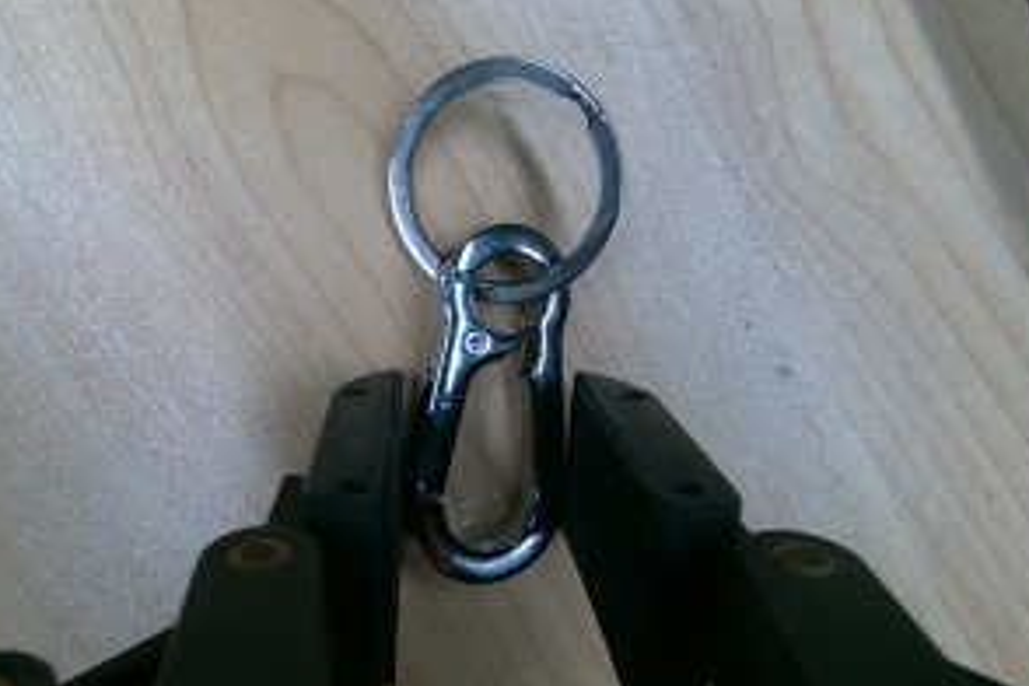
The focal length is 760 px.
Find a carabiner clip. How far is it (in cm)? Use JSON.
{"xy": [470, 348], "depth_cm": 8.9}
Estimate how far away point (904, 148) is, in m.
0.11
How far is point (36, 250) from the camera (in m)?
0.10
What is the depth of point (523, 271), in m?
0.10
